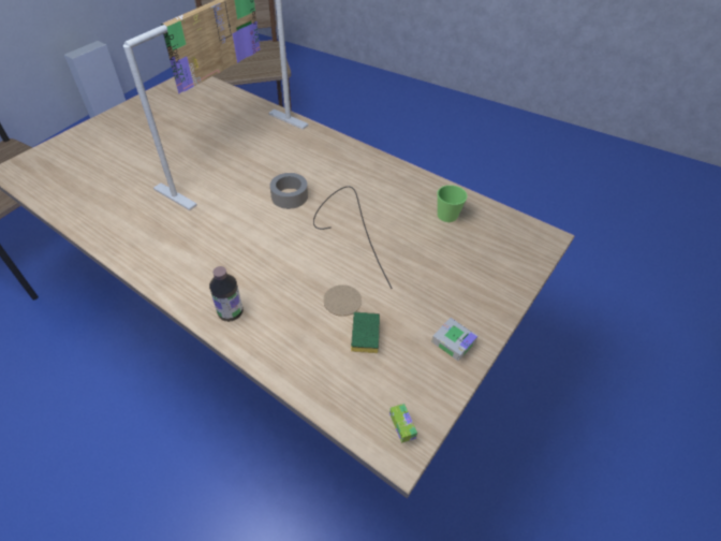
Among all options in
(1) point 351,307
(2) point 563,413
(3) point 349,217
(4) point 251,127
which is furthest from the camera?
(2) point 563,413

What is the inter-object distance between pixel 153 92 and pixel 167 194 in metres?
0.64

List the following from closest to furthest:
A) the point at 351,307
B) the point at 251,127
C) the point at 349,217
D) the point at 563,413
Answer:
the point at 351,307, the point at 349,217, the point at 251,127, the point at 563,413

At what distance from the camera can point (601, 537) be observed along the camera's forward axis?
160.9cm

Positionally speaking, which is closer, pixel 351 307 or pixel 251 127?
pixel 351 307

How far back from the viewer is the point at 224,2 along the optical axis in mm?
1293

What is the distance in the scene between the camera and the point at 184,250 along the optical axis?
1.33 meters

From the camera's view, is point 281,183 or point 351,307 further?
point 281,183

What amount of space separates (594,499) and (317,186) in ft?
4.51

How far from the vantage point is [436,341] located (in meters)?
1.16

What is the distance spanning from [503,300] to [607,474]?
92.4 centimetres

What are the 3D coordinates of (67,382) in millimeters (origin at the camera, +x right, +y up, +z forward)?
(-1138, -435, 1875)

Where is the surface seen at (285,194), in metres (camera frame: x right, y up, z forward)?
(-0.217, 0.218, 1.429)

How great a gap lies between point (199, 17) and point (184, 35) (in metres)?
0.06

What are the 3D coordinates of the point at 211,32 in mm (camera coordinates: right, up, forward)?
(-394, 629, 1299)

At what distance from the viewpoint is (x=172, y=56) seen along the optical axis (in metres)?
1.26

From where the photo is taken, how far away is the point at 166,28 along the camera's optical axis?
3.894 ft

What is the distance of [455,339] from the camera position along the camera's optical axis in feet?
3.76

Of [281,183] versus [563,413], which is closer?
[281,183]

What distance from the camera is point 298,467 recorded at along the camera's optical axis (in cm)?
170.6

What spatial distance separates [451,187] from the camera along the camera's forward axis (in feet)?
4.70

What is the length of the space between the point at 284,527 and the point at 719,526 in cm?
139.3

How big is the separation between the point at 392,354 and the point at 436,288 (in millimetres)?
234
